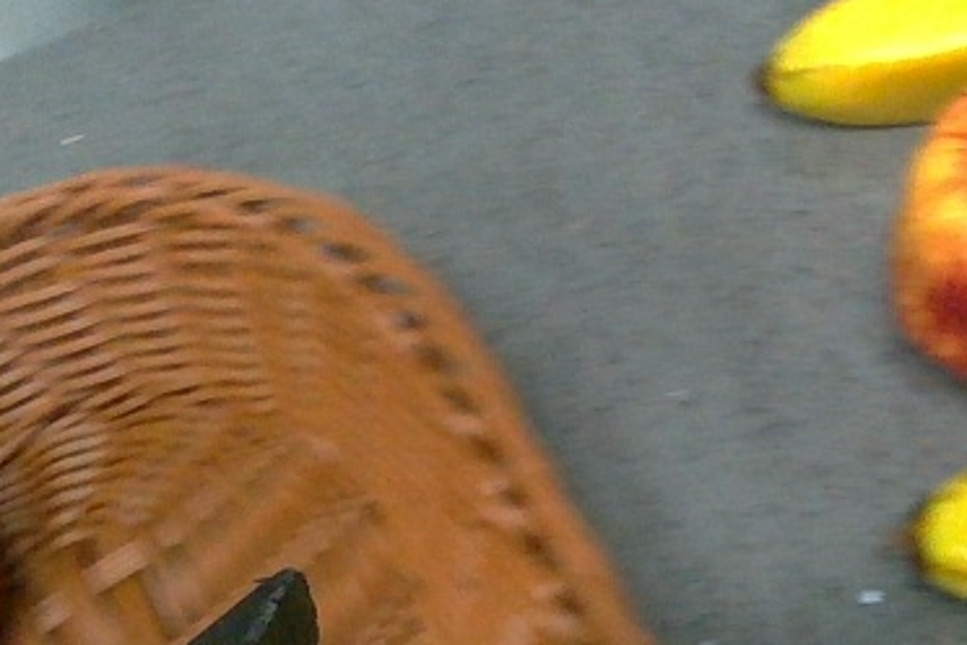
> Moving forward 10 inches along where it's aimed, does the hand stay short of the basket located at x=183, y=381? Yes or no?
No
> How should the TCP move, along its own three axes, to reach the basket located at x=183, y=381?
Left 5.1 inches; down 2.8 inches; forward 6.4 inches
